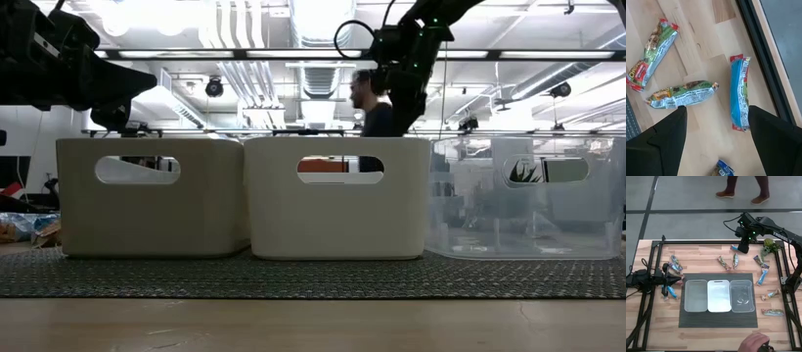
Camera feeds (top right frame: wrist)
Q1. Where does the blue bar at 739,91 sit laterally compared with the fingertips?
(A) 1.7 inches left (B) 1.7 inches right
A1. B

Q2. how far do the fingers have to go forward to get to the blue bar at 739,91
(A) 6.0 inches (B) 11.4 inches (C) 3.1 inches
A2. A

